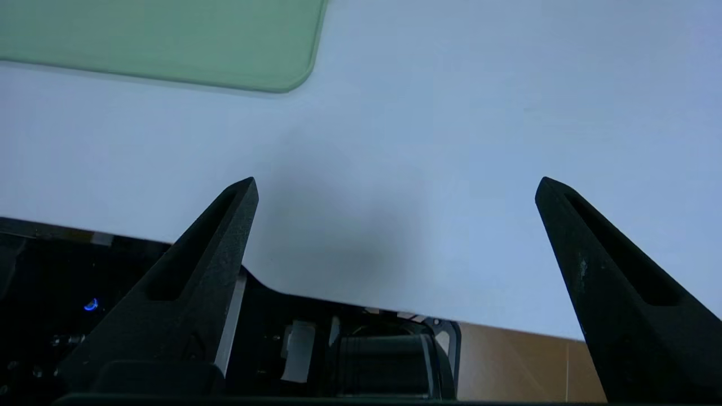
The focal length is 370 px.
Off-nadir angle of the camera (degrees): 14°
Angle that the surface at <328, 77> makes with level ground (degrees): 0°
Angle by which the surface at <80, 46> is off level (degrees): 0°
